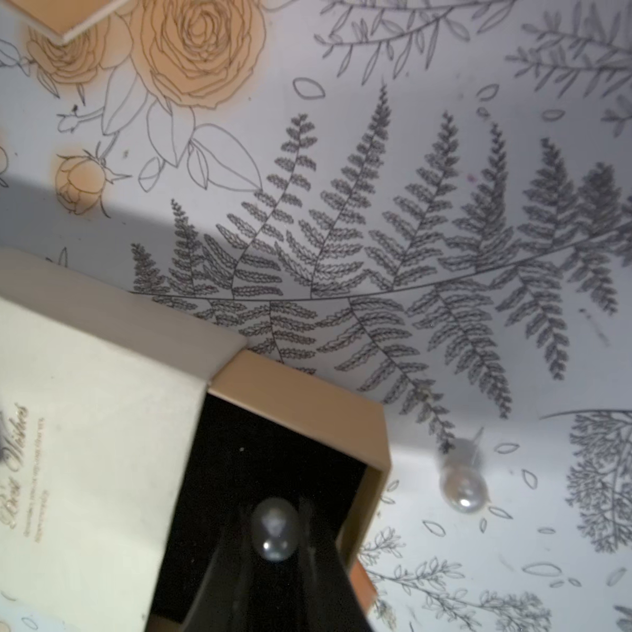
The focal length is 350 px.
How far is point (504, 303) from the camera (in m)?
0.101
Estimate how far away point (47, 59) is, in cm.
10.9
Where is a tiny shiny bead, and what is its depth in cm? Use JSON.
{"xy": [275, 516], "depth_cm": 7.7}
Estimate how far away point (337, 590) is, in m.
0.065
